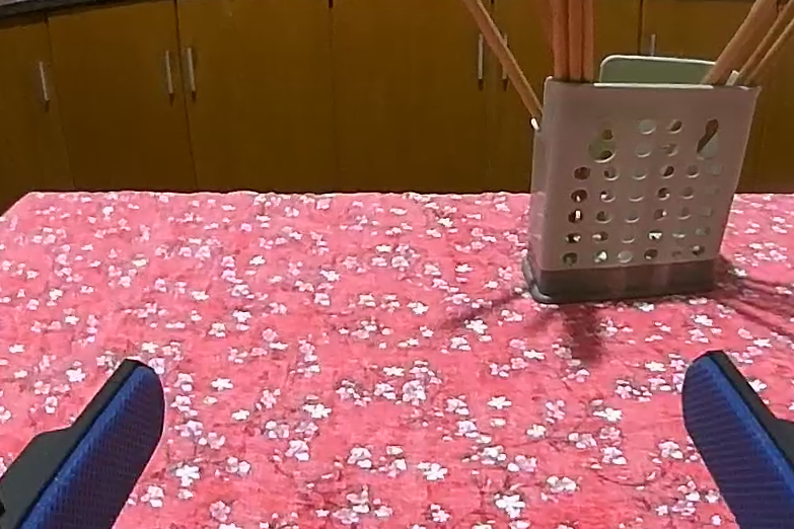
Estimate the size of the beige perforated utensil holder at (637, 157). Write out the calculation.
True size ~ 15.6 cm
Edges: (630, 298), (650, 58)
Size in pixels = sqrt((650 - 630)**2 + (298 - 58)**2) = 241 px
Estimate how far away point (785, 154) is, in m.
1.62
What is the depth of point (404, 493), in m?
0.25
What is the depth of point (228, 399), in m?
0.30
